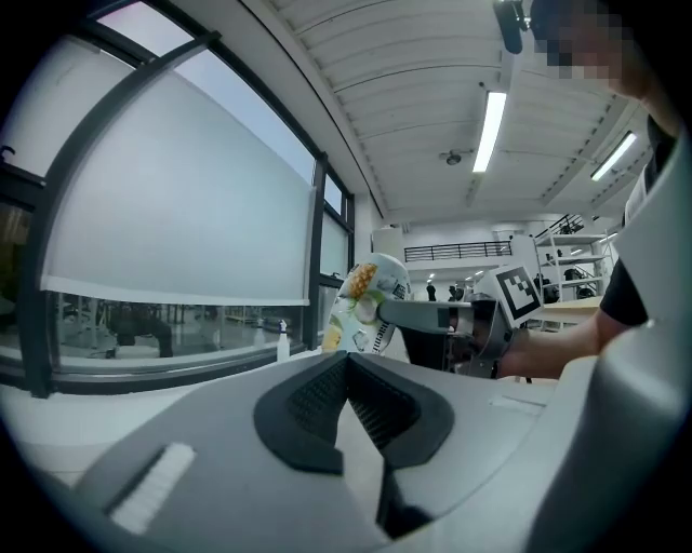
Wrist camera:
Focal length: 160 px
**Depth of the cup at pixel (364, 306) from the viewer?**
18.5 cm or so.

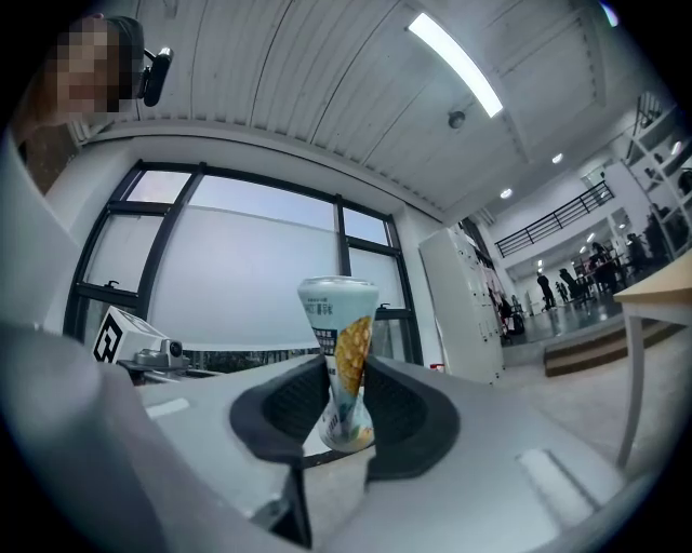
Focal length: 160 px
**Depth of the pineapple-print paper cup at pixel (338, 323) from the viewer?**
8.3 cm or so.

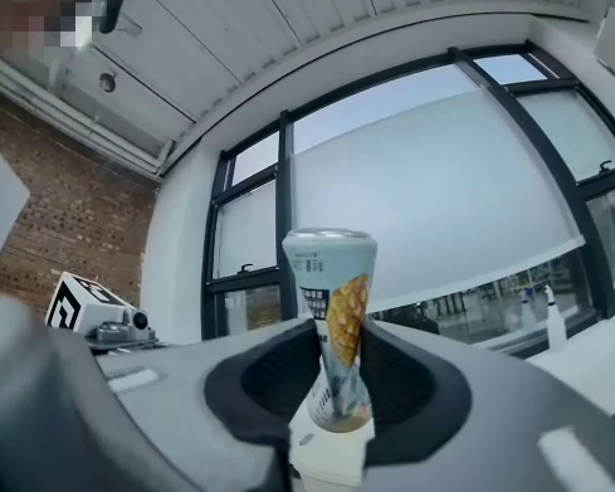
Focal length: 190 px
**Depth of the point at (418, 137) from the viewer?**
94.2 cm or so.

